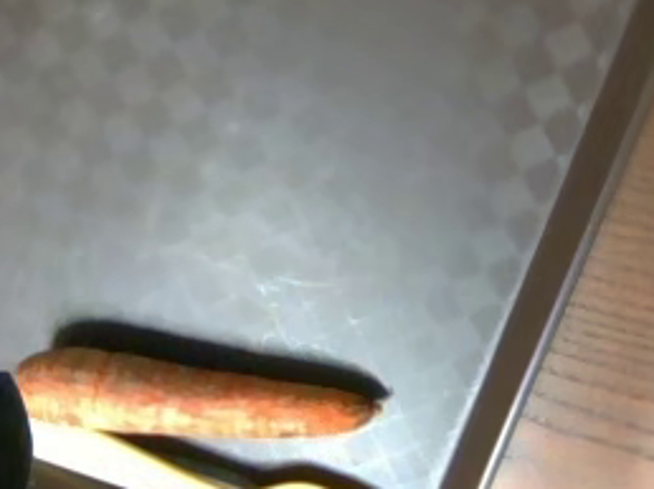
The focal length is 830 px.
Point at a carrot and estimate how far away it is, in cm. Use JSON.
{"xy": [115, 393], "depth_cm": 27.7}
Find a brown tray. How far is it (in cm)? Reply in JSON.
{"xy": [211, 82], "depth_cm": 28.0}
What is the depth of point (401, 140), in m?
0.275
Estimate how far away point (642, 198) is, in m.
0.269
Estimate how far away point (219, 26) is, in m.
0.276
